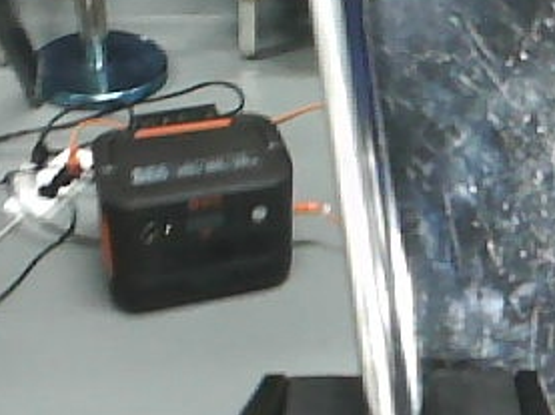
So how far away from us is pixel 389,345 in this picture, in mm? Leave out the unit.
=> 107
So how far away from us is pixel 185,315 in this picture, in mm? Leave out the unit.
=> 1500
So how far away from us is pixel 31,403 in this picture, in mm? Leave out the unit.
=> 1359
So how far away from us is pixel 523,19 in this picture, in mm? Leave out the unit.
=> 143
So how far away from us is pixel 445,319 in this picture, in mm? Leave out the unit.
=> 136
